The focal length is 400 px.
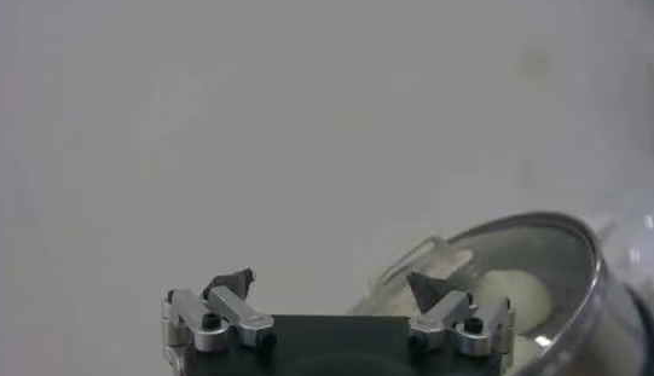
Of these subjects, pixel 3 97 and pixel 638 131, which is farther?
pixel 638 131

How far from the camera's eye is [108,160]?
678 mm

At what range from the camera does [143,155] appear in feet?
2.246

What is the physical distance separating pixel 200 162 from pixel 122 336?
12.77 inches

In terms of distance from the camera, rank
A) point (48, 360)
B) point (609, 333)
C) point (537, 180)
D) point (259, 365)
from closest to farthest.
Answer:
point (259, 365) < point (609, 333) < point (48, 360) < point (537, 180)

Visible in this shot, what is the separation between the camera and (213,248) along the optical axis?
0.693m

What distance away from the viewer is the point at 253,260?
700 millimetres

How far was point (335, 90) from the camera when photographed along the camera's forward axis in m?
0.716

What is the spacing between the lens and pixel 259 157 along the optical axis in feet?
2.315

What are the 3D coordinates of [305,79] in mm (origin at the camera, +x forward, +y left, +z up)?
(711, 40, 195)

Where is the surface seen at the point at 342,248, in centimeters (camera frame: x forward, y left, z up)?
(71.9, -2.8, -10.8)

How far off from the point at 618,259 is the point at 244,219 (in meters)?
0.626

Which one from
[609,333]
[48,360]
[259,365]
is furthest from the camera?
[48,360]

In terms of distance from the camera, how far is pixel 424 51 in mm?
728

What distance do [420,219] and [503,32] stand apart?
387 millimetres

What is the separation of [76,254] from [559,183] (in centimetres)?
88.7

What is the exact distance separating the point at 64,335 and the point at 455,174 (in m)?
0.737

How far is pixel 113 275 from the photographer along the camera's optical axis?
2.203 feet

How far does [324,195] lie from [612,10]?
67.6 centimetres

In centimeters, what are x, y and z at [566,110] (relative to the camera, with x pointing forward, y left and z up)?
(77.1, -46.1, 14.9)

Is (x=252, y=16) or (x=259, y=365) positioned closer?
(x=259, y=365)

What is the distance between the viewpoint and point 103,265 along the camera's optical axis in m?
0.670

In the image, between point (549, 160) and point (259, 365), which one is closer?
point (259, 365)
